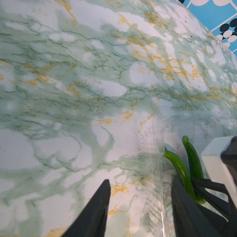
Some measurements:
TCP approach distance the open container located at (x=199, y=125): 0.175 m
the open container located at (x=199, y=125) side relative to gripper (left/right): right
